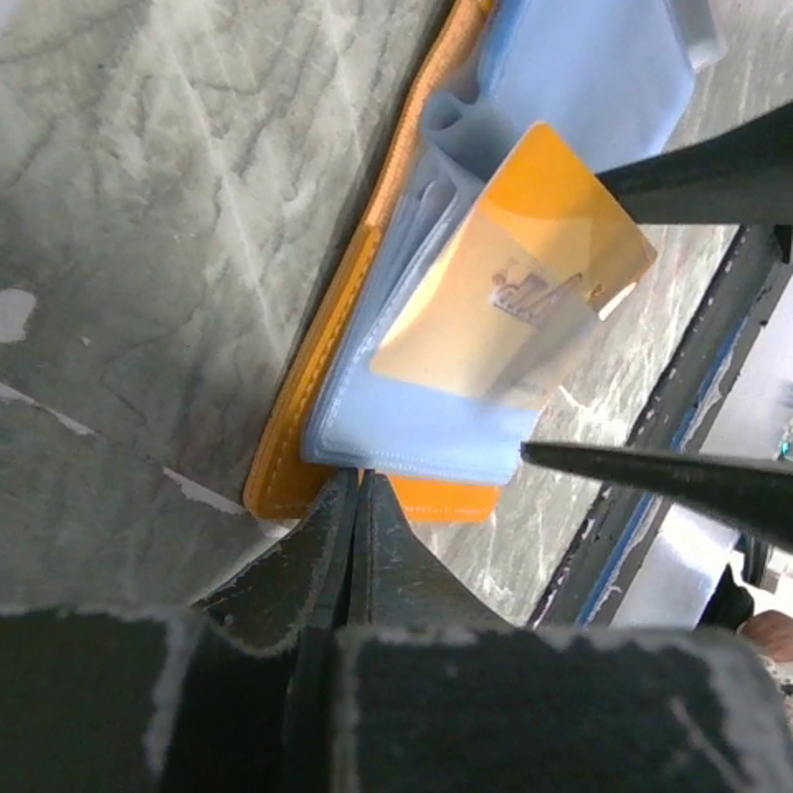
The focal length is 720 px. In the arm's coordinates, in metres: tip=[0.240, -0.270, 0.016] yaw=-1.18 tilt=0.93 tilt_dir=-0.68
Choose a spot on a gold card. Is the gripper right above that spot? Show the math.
Gold card: at (542, 263)
Where the gripper would land: (336, 470)
Error right in the image ≈ 0.044 m
Error up in the image ≈ 0.040 m
Image right, in the arm's axes = (cos(yaw), sin(yaw)) = (cos(-1.18), sin(-1.18)) = (0.381, -0.925)
Image up, in the arm's axes = (-sin(yaw), cos(yaw)) = (0.925, 0.381)
Move = error right · image right + error up · image up = 0.044 · (0.381, -0.925) + 0.040 · (0.925, 0.381) = (0.054, -0.025) m
Goal = tip + move = (0.240, -0.270) + (0.054, -0.025) = (0.294, -0.295) m
Length of the move = √(0.054² + (-0.025)²) = 0.060 m
Lined up (within 0.02 m)? 0.060 ≥ 0.02, so no
